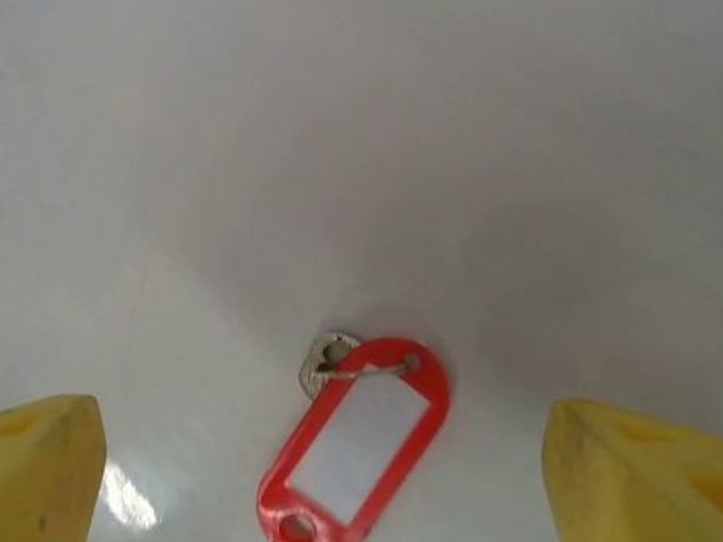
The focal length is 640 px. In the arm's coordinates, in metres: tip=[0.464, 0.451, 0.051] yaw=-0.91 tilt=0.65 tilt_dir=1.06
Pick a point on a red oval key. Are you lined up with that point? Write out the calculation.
Red oval key: at (367, 429)
Going straight down, the gripper lands at: (362, 396)
Offset right in the picture ≈ 0.000 m
Offset up in the picture ≈ -0.006 m
Picture right, in the arm's axes = (cos(yaw), sin(yaw)) = (cos(-0.91), sin(-0.91)) = (0.614, -0.790)
Picture up, in the arm's axes = (-sin(yaw), cos(yaw)) = (0.790, 0.614)
Move = offset right × picture right + offset up × picture up = 0.000 × (0.614, -0.790) + (-0.006) × (0.790, 0.614) = (-0.005, -0.004) m
Goal = tip + move = (0.464, 0.451) + (-0.005, -0.004) = (0.459, 0.447) m
Distance to move = √((-0.005)² + (-0.004)²) = 0.006 m
Lined up (within 0.02 m)? 0.006 < 0.02, so yes
